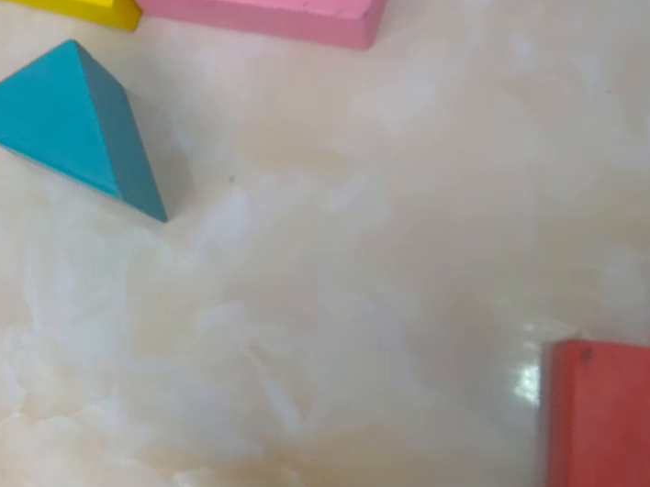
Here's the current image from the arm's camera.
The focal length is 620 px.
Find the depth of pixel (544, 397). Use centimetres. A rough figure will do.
14cm
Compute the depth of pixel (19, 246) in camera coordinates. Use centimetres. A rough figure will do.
16cm
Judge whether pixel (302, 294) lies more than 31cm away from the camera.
No
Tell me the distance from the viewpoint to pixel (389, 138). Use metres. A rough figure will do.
0.15m
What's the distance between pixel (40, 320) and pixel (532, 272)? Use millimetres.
114mm
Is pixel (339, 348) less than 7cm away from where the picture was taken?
No
